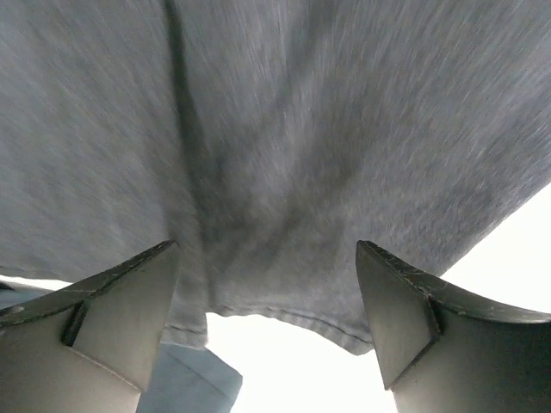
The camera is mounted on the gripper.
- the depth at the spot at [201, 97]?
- It's roughly 5.1 in from the lens.
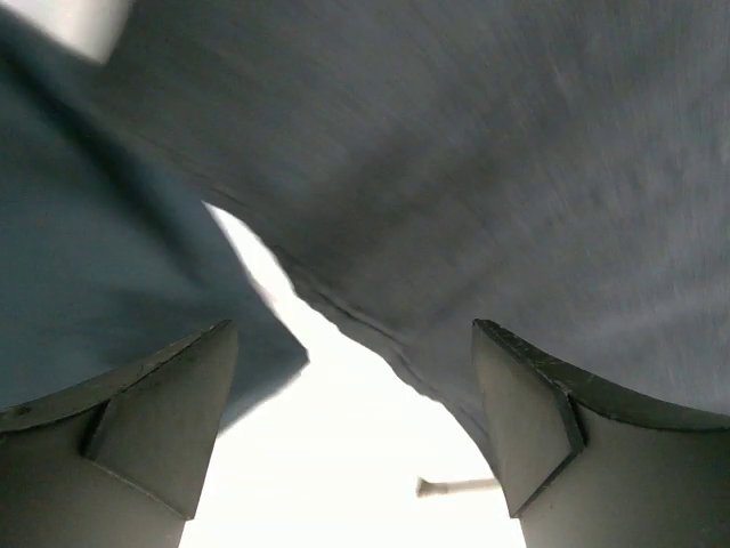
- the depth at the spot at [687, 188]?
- It's roughly 6.4 in from the lens.
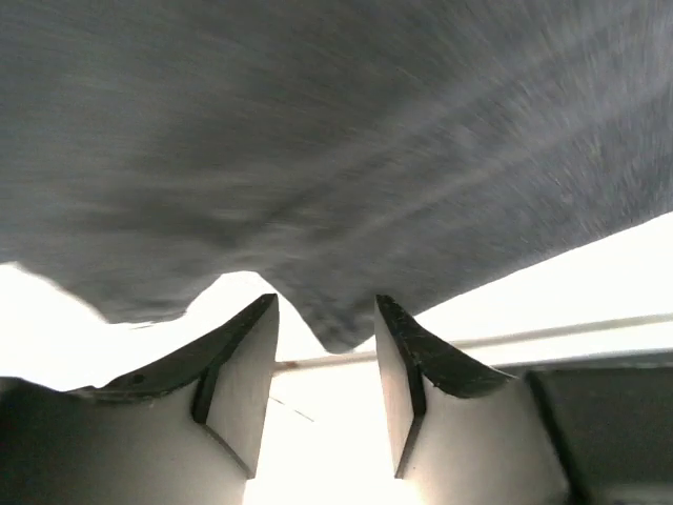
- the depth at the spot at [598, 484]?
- It's roughly 1.2 in from the lens.
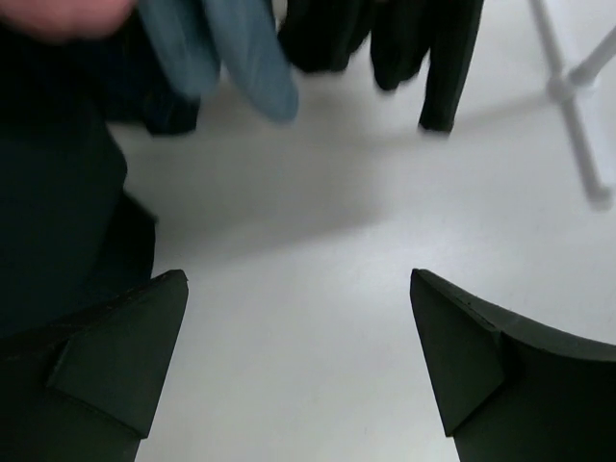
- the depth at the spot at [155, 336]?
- It's roughly 4.8 in from the lens.
